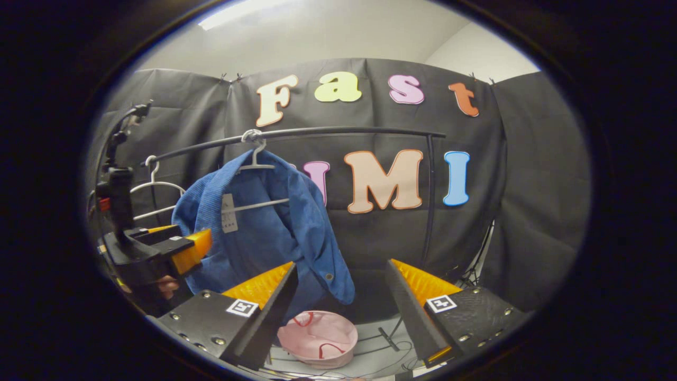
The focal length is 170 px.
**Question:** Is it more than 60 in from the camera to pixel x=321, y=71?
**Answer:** no

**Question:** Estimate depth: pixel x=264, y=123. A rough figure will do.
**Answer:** approximately 74 cm

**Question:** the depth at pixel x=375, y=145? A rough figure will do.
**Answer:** approximately 70 cm

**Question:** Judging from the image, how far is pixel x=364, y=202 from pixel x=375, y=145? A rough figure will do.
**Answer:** approximately 29 cm

